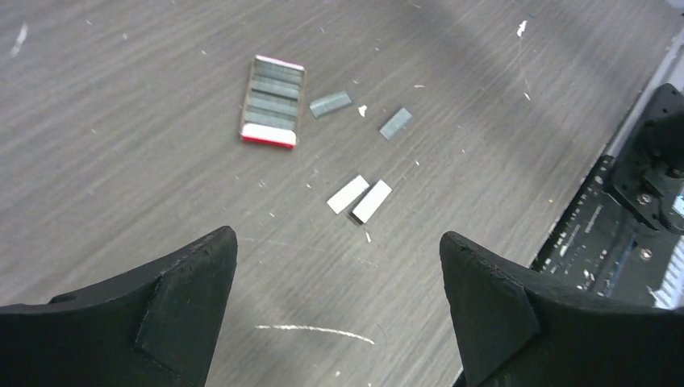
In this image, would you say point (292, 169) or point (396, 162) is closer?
point (292, 169)

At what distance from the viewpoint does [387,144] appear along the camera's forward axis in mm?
288

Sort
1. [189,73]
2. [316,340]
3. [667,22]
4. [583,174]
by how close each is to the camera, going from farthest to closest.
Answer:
[667,22], [583,174], [189,73], [316,340]

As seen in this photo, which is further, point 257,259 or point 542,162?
point 542,162

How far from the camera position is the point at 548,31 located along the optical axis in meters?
0.397

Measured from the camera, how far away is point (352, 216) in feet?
0.851

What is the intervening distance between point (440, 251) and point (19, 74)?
28.1 cm

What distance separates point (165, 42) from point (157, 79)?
3.3 centimetres

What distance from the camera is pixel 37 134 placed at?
0.216m

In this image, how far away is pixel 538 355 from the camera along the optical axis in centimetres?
7.4

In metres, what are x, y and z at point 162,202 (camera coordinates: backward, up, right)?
(-0.225, -0.005, -0.116)

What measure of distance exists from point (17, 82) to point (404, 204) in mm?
275

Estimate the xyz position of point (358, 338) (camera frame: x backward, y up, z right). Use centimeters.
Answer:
(-23.5, -9.6, 1.1)

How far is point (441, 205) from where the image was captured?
0.285 m

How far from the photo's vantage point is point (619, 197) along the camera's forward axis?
0.339m

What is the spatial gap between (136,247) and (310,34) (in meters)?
0.215

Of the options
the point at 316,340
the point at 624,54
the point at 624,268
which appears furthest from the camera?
the point at 624,54

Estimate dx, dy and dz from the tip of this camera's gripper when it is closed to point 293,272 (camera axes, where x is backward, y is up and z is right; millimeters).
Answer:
(-86, -34, -30)

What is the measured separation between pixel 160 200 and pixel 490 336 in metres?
0.207

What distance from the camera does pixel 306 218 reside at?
0.818 ft

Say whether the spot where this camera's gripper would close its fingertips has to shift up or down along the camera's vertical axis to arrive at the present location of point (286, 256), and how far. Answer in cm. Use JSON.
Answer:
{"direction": "down", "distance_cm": 2.4}

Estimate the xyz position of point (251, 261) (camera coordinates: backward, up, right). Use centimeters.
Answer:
(-23.0, -4.3, -6.0)

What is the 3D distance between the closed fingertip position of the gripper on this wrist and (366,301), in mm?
112

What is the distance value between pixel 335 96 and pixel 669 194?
0.356 m

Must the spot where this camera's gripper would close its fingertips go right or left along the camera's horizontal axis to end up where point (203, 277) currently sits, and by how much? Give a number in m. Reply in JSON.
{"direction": "left", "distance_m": 0.042}

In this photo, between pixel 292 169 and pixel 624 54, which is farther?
pixel 624 54

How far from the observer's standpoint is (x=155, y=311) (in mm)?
84
